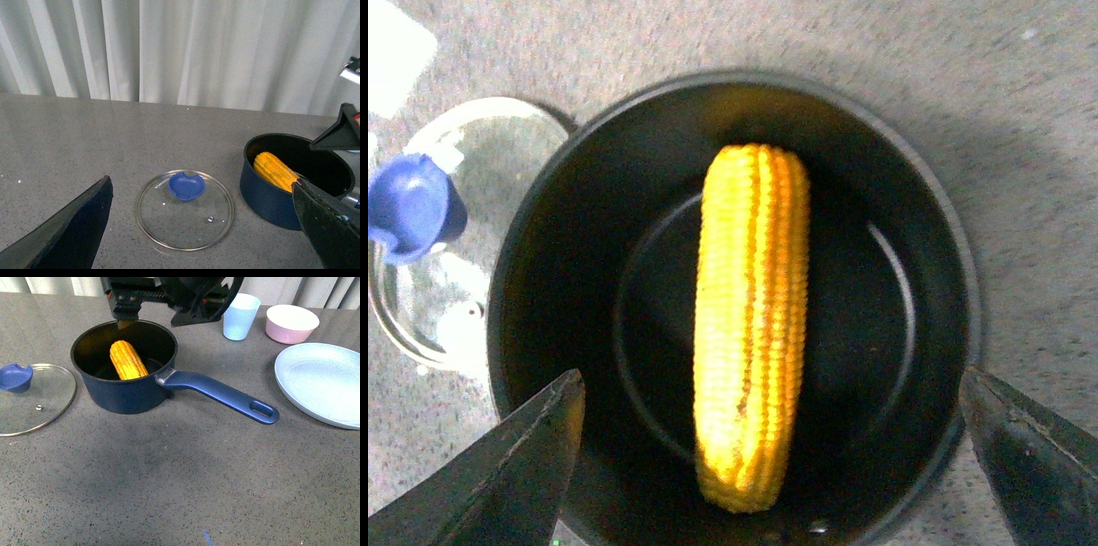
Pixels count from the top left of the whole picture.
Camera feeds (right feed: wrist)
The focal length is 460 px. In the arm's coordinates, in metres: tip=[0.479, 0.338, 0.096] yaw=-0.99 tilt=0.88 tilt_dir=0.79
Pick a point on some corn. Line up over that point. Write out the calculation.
Corn: pixel (753, 320)
Going straight down, the gripper lands at: (809, 408)
Error right in the picture ≈ -0.017 m
Error up in the picture ≈ 0.032 m
Picture right, in the arm's axes = (cos(yaw), sin(yaw)) = (cos(-0.99), sin(-0.99)) = (0.549, -0.836)
Picture up, in the arm's axes = (-sin(yaw), cos(yaw)) = (0.836, 0.549)
Move = error right · picture right + error up · picture up = -0.017 · (0.549, -0.836) + 0.032 · (0.836, 0.549) = (0.017, 0.032) m
Target = tip + move = (0.479, 0.338) + (0.017, 0.032) = (0.496, 0.370) m
Length of the move = √(0.017² + 0.032²) = 0.036 m
Lined up already (within 0.02 m)? 0.036 ≥ 0.02, so no
